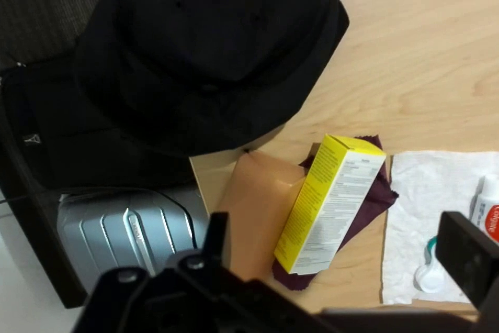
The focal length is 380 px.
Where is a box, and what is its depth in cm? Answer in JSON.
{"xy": [349, 161], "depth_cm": 31.4}
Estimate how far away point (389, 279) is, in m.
0.42
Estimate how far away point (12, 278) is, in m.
1.09
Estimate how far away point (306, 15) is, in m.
0.27
